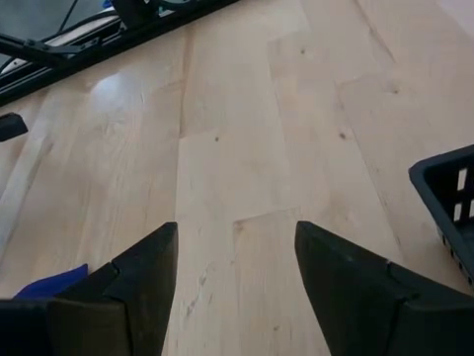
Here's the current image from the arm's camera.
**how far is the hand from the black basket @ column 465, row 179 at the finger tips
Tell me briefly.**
The black basket sits 0.110 meters from the gripper's fingertips.

